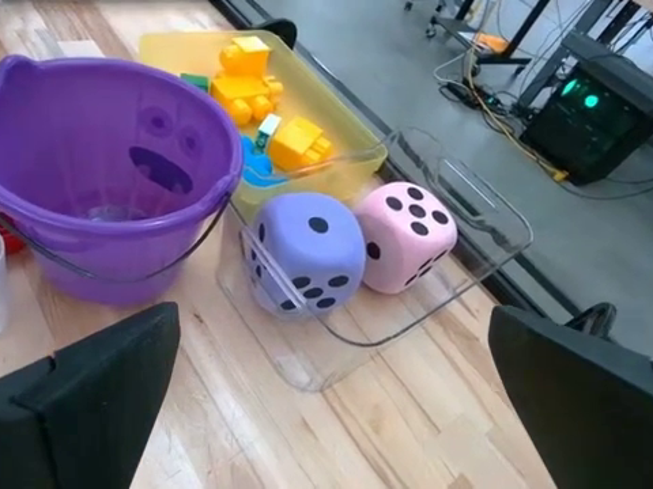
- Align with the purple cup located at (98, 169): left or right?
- left
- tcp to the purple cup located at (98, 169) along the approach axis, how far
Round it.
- 27 centimetres
